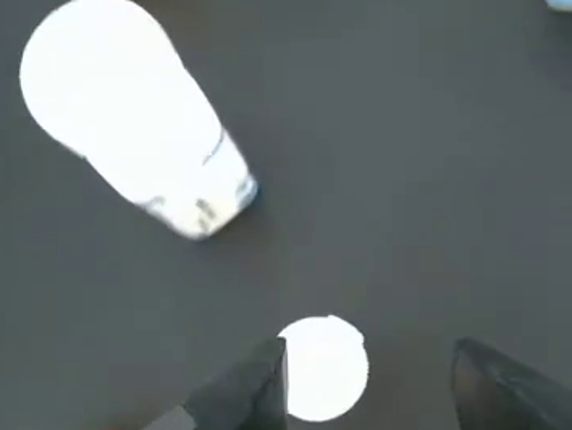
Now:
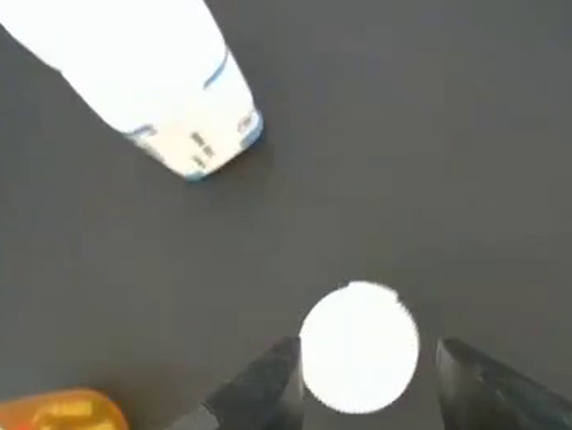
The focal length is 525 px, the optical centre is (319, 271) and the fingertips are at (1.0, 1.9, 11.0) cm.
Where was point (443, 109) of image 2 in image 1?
[417, 164]
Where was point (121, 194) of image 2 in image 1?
[134, 256]
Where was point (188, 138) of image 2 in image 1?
[194, 205]
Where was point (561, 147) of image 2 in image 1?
[525, 190]
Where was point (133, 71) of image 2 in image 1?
[145, 154]
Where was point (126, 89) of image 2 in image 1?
[141, 167]
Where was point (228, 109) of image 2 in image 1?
[226, 177]
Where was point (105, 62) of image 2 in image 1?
[123, 149]
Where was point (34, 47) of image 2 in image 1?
[66, 143]
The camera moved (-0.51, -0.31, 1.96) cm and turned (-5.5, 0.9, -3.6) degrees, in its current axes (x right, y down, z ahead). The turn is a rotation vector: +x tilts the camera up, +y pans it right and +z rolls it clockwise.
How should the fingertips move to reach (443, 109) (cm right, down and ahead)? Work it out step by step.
Match in image 1: (417, 164)
Lens distortion: small
With the camera's turn undone = (417, 164) rotated by (5.5, -0.9, 3.6) degrees = (419, 117)
Disparity in x = 419 - 443 = -24 px
Pixels from centre = 419 - 319 = 100 px
Depth = (focal length · move right - pixels from centre · move ahead) / disparity = (525 · (-0.51) - 100 · 1.96) / (-24) = (-267.75 - 196) / (-24) = -463.75 / (-24) = 19.3 cm
Right of the camera = (x - centre x) · depth / focal length = (443 - 319) · 19.3 / 525 = 4.6 cm
Down from the camera = (y - centre y) · depth / focal length = (109 - 271) · 19.3 / 525 = -6.0 cm
From the fingertips = (right, down, depth) - fingertips = (4.6, -6.0, 19.3) - (1.0, 1.9, 11.0) = (3.6, -7.9, 8.3) cm
Between the fingers? no
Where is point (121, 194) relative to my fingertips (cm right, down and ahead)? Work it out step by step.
Match in image 1: (134, 256)
Lens distortion: small
With the camera's turn undone = (134, 256) rotated by (5.5, -0.9, 3.6) degrees = (126, 193)
Disparity in x = 126 - 121 = 5 px, too small to triangulate
Estimated depth ≈ 19.2 cm
Right of the camera = (x - centre x) · depth / focal length = (121 - 319) · 19.2 / 525 = -7.2 cm
Down from the camera = (y - centre y) · depth / focal length = (194 - 271) · 19.2 / 525 = -2.8 cm
From the fingertips = (right, down, depth) - fingertips = (-7.2, -2.8, 19.2) - (1.0, 1.9, 11.0) = (-8.2, -4.7, 8.2) cm
Between the fingers? no
